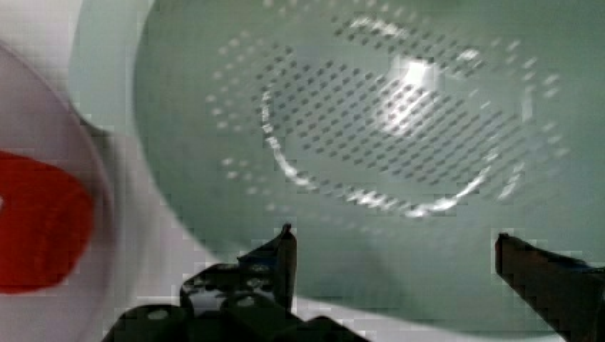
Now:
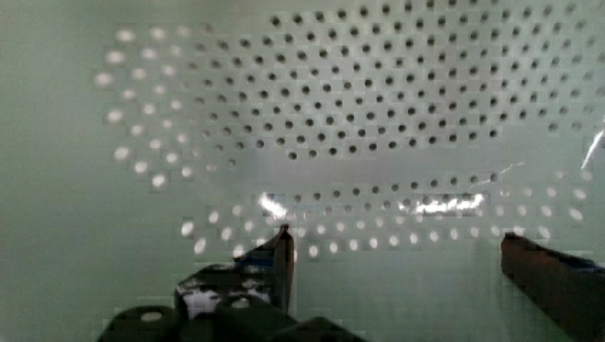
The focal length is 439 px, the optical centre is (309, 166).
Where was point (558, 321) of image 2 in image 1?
on the gripper
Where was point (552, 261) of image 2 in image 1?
on the gripper
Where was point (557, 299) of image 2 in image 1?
on the gripper
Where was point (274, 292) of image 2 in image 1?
on the gripper
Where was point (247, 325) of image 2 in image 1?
on the gripper
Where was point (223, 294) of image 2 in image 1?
on the gripper
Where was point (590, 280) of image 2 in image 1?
on the gripper
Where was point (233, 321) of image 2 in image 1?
on the gripper
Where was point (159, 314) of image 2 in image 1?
on the gripper
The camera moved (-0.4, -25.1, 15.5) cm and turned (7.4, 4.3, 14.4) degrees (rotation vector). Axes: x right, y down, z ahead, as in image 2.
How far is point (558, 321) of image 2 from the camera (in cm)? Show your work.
Match in image 1: it moves with the camera, so can't triangulate
Depth ≈ 13.5 cm
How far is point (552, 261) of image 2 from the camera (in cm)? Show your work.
Match in image 1: it moves with the camera, so can't triangulate
Depth ≈ 13.7 cm
